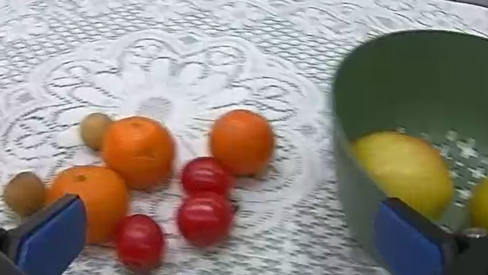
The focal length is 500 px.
How wide is the tomato near (140,239), so I know how far to open the claw, in cm?
Answer: 2.6
What distance separates the orange near (137,145) from the camera, in cm?
Answer: 29.4
What's the actual width across the orange near (137,145), in cm?
Answer: 4.5
Estimate how far the tomato near (140,239) lies from the orange near (137,145) in the physical scene. Give it in cm.
Answer: 6.2
